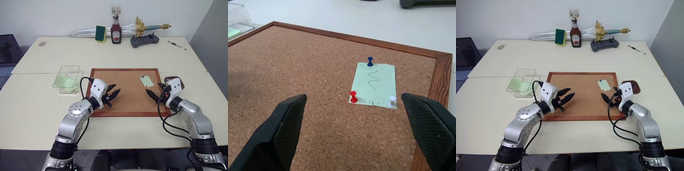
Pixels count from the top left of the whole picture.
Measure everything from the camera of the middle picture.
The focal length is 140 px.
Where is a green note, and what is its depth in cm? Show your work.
Position in the image: (375, 83)
Edge pixels: (352, 84), (395, 86)
Size in the image = sqrt((395 - 352)^2 + (86 - 84)^2) = 43 px
Real size ≈ 5.1 cm
Depth = focal length * real size / size in the image = 140 * 5.1 / 43 = 16.6 cm
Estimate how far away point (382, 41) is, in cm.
24.1
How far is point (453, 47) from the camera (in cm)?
22.6
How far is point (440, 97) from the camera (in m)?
0.14
